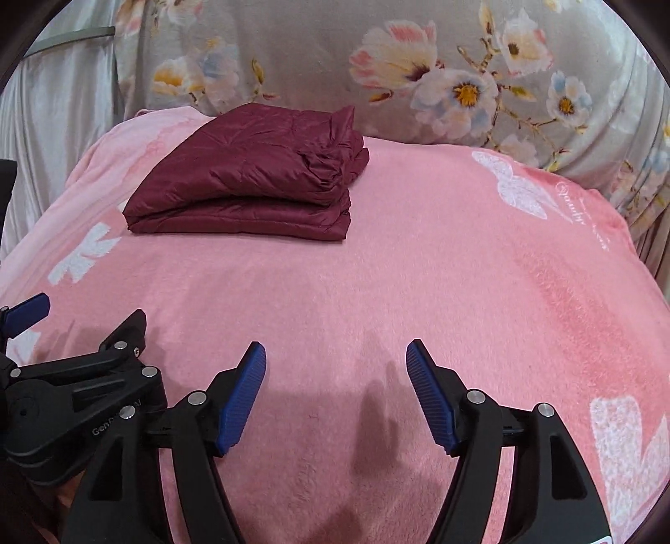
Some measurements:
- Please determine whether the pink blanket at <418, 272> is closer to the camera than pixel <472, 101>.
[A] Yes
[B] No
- A
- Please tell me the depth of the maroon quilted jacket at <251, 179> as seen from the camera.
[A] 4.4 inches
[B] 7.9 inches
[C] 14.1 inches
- B
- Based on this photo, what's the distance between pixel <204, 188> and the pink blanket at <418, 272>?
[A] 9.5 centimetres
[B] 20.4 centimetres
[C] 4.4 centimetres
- B
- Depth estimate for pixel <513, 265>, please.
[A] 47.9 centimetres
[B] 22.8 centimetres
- B
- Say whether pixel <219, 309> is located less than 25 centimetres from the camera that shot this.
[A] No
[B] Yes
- B
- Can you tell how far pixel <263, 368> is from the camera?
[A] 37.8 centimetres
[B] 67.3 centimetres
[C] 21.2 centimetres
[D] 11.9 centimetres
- D
